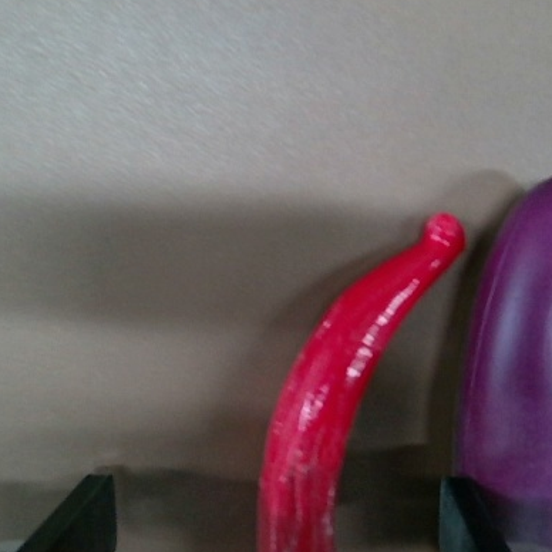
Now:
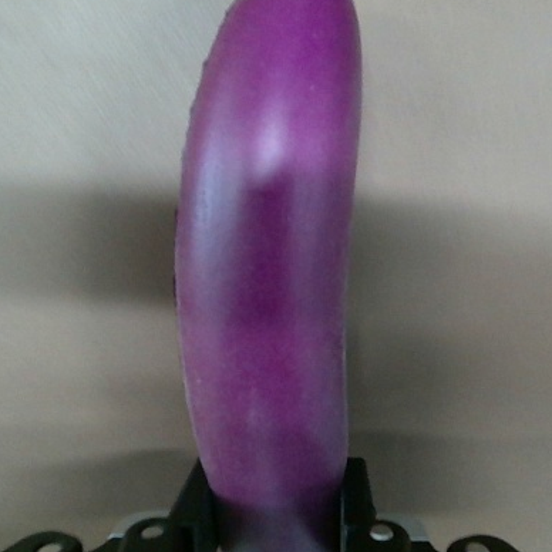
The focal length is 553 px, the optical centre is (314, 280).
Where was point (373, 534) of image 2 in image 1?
on the gripper
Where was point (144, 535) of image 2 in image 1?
on the gripper
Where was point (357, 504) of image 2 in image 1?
on the gripper
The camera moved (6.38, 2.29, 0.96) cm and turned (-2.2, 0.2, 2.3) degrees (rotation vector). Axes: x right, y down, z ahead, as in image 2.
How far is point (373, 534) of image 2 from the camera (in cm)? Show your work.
Same point in image 1: it moves with the camera, so can't triangulate
Depth by eye ≈ 11.7 cm
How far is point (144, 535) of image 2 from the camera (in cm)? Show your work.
Same point in image 1: it moves with the camera, so can't triangulate
Depth by eye ≈ 11.5 cm
